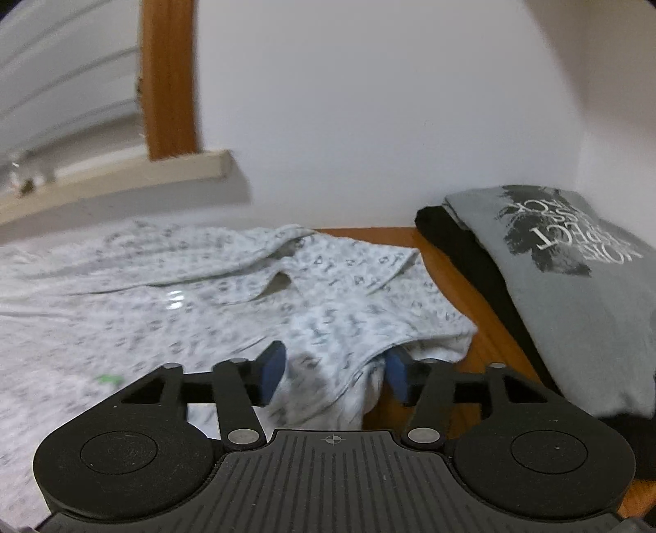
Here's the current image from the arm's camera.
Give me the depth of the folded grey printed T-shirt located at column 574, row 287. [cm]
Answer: 20.5
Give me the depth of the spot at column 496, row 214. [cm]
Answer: 33.1
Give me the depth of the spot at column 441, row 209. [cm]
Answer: 39.5
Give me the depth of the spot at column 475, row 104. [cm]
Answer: 34.1
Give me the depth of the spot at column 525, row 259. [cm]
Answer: 25.8
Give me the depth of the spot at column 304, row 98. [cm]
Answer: 32.1
